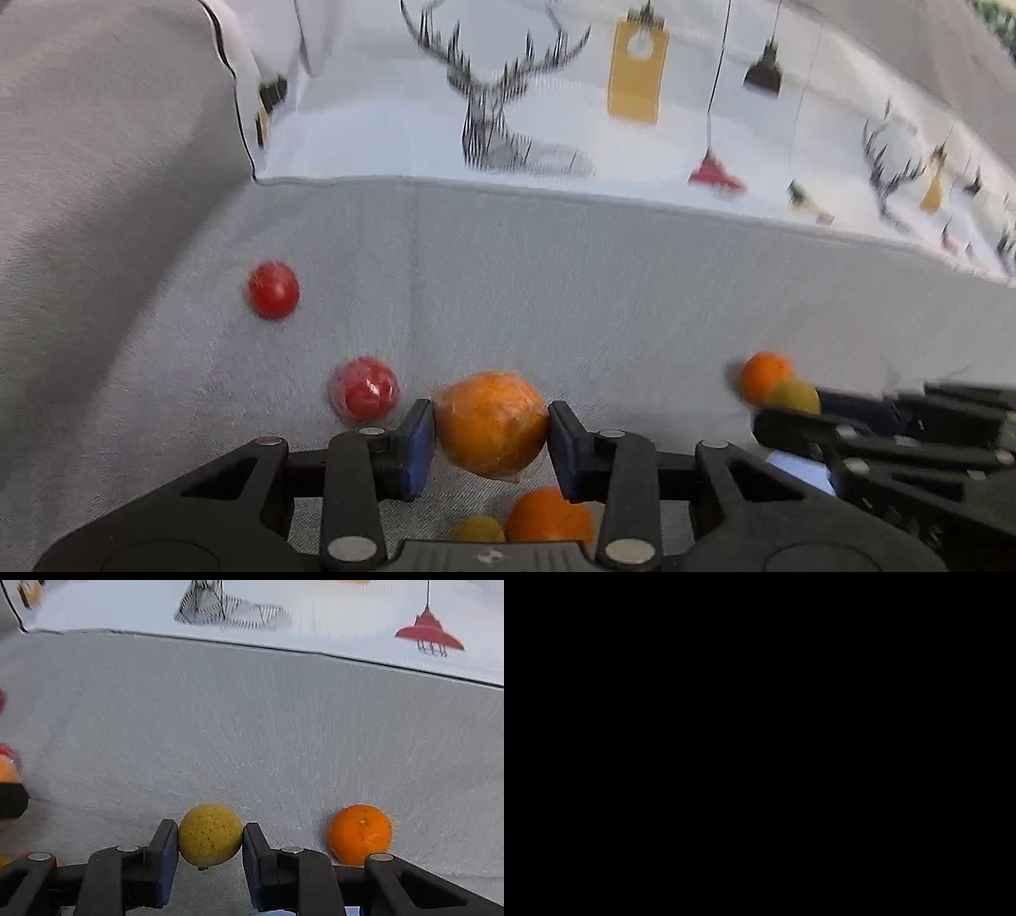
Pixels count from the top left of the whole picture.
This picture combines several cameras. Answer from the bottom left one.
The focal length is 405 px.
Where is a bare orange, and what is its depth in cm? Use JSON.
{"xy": [359, 833], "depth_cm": 21.4}
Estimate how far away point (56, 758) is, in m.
0.29
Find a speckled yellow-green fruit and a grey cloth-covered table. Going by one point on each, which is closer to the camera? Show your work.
Speckled yellow-green fruit: pixel (209, 833), depth: about 13.1 cm
Grey cloth-covered table: pixel (323, 725), depth: about 30.3 cm
Depths: 13.1 < 30.3
Closer: speckled yellow-green fruit
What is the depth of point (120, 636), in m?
0.40
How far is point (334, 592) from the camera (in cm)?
41.4
